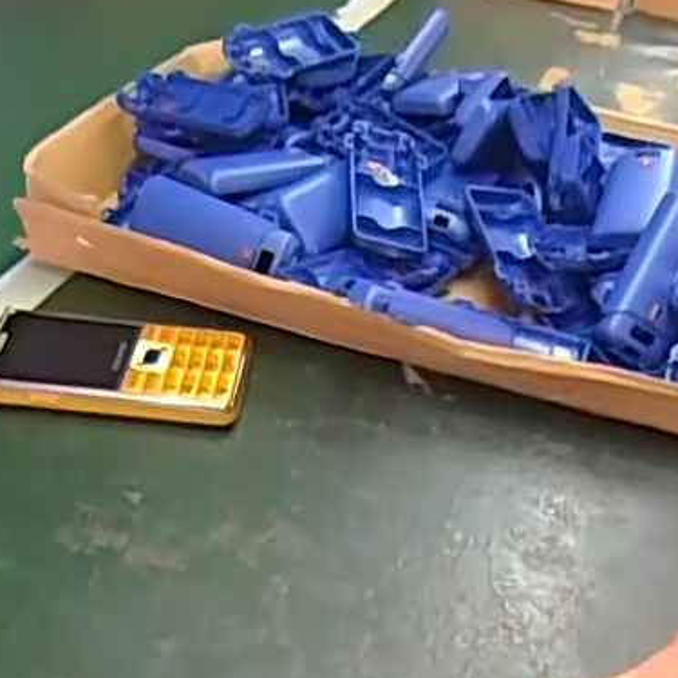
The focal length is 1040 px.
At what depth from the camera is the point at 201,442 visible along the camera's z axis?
1.608ft

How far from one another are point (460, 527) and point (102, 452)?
0.545 feet

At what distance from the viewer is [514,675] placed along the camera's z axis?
0.390 meters

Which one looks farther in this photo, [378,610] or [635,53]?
[635,53]

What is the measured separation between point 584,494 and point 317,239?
20.6 centimetres

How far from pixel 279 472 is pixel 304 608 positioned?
80 millimetres

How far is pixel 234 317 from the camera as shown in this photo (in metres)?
0.571

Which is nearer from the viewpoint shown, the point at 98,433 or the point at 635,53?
the point at 98,433

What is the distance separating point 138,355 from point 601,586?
239 mm

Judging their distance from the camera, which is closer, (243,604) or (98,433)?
(243,604)

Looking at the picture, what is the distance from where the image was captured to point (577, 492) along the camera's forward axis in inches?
18.56

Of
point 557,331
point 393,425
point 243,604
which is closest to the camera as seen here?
point 243,604

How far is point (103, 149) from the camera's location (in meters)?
0.670

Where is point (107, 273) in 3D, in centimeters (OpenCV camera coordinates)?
(-12.8, -3.6, 57.9)

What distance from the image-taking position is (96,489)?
1.500 ft

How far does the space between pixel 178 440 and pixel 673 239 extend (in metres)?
0.279

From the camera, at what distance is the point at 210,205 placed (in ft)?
1.859

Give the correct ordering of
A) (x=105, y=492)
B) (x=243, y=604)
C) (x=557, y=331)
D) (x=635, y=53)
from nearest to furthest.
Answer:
(x=243, y=604)
(x=105, y=492)
(x=557, y=331)
(x=635, y=53)

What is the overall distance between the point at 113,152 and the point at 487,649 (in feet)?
1.369

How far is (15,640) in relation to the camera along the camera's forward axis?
15.30 inches

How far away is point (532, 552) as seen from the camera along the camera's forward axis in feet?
1.448

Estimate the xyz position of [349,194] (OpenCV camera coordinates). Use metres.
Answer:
(0.006, -0.084, 0.598)

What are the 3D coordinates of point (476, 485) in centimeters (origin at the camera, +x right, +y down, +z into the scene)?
(6.3, 6.7, 47.0)
